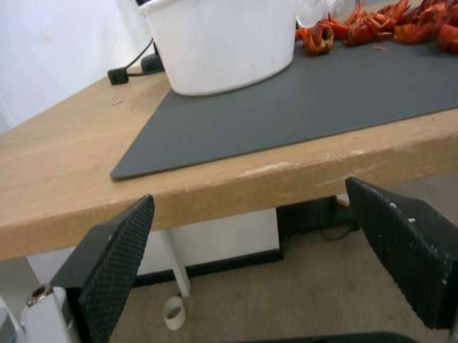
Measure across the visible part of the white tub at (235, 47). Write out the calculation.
True size ~ 17.4 cm
Edges: (158, 47), (293, 47)
Size in pixels = 293 - 158 = 135 px
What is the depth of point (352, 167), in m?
0.13
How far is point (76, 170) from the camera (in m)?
0.19
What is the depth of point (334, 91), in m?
0.21
